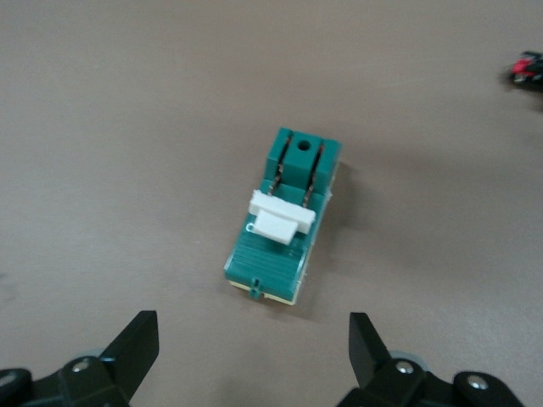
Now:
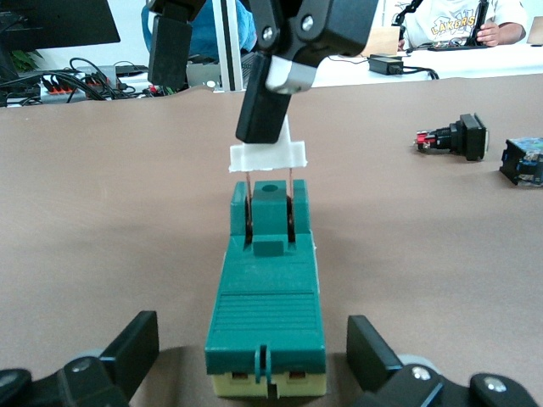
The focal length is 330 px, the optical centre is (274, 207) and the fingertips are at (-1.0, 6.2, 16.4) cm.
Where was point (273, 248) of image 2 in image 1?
[290, 200]
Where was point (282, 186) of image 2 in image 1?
[314, 147]
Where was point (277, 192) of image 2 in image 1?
[307, 152]
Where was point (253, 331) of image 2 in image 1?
[254, 267]
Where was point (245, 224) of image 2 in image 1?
[276, 171]
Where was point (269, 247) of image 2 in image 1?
[287, 198]
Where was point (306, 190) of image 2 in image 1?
[333, 157]
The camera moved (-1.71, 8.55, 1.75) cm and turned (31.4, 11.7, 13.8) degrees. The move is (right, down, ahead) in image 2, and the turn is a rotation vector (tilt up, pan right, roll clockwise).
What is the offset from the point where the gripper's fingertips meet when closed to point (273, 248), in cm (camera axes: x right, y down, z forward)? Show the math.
Same point in image 1: (290, 200)
Lens distortion: small
With the camera's turn undone = (290, 200) rotated by (-31.4, -11.7, -13.8) degrees = (241, 403)
Disparity in y = 403 - 248 = 155 px
Pixels from centre = 403 - 207 = 196 px
Depth = (focal length · move down - pixels from centre · move ahead) / disparity = (330 · 8.55 - 196 · 1.75) / 155 = (2821.5 - 343) / 155 = 2478.5 / 155 = 16.0 cm
Right of the camera = (x - centre x) · depth / focal length = (273 - 274) · 16.0 / 330 = 0.0 cm
Down from the camera = (y - centre y) · depth / focal length = (248 - 207) · 16.0 / 330 = 2.0 cm
Offset = (right, down, depth) - fingertips = (0.0, 2.0, 16.0) - (-1.0, 6.2, 16.4) = (1.0, -4.2, -0.4) cm
Would the fingertips close on that exact spot? no
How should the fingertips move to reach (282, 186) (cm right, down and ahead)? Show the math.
Same point in image 1: (314, 147)
Lens distortion: small
With the camera's turn undone = (314, 147) rotated by (-31.4, -11.7, -13.8) degrees = (252, 333)
Disparity in y = 333 - 186 = 147 px
Pixels from centre = 333 - 207 = 126 px
Depth = (focal length · move down - pixels from centre · move ahead) / disparity = (330 · 8.55 - 126 · 1.75) / 147 = (2821.5 - 220.5) / 147 = 2601 / 147 = 17.7 cm
Right of the camera = (x - centre x) · depth / focal length = (282 - 274) · 17.7 / 330 = 0.4 cm
Down from the camera = (y - centre y) · depth / focal length = (186 - 207) · 17.7 / 330 = -1.1 cm
Offset = (right, down, depth) - fingertips = (0.4, -1.1, 17.7) - (-1.0, 6.2, 16.4) = (1.4, -7.3, 1.3) cm
Would the fingertips close on that exact spot? no
